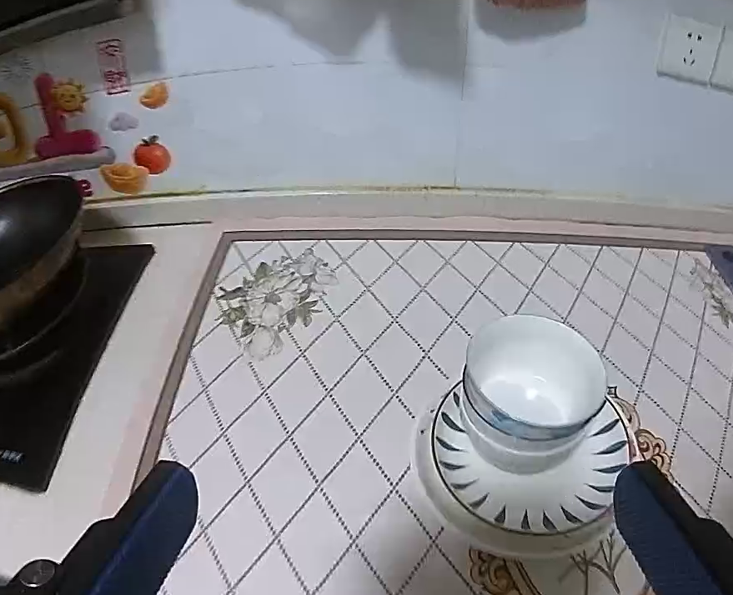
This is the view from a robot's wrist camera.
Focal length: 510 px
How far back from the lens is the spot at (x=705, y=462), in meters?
Approximately 0.423 meters
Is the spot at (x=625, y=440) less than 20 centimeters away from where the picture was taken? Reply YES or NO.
NO
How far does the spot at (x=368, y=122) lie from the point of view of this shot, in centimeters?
Approximately 65.8 centimeters
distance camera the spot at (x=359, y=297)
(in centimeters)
Approximately 62.4 centimeters
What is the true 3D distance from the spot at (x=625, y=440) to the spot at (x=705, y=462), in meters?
Approximately 0.123 meters
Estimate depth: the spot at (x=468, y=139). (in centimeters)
Approximately 66.7 centimeters
